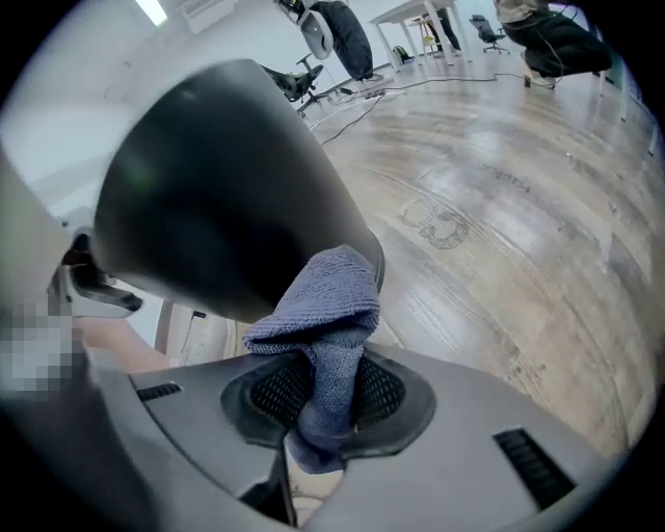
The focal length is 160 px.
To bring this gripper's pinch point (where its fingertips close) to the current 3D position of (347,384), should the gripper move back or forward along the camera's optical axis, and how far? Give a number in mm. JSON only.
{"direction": "back", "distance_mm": 31}

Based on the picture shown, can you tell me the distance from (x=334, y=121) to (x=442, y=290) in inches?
41.27

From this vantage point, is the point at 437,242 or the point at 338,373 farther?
the point at 437,242

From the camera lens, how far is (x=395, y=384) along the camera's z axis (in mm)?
56

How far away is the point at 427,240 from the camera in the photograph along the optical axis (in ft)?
0.683

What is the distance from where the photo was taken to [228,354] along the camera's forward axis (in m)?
0.309

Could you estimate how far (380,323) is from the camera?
0.651 feet

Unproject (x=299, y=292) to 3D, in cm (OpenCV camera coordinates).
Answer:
(-1.6, 1.5, 8.1)

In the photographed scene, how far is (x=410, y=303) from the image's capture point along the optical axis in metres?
0.188

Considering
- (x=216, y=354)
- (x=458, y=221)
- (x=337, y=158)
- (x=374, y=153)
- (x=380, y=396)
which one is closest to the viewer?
(x=380, y=396)

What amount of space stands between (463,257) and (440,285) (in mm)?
52

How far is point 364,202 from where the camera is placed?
30.9 cm

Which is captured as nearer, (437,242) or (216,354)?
(437,242)

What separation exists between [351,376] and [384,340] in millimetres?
130

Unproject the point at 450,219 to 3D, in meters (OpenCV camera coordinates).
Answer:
(0.182, -0.068, 0.199)

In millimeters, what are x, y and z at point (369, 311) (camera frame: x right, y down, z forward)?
(19, 22, 72)

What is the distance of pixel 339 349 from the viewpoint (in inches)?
3.06

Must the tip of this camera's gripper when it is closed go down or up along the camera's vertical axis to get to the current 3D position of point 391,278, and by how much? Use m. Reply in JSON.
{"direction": "up", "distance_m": 0.033}

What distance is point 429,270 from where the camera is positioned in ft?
0.627

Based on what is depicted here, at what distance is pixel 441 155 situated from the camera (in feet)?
0.839

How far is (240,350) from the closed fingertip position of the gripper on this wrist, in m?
0.326

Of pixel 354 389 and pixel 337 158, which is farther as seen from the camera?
pixel 337 158

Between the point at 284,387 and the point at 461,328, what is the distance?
0.631ft

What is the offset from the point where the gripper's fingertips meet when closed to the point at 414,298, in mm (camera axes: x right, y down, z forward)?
(116, -9, 82)

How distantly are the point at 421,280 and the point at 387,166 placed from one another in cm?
28.2

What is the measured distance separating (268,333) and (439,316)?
188mm

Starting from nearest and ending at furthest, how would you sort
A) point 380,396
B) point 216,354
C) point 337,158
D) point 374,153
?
point 380,396, point 216,354, point 374,153, point 337,158
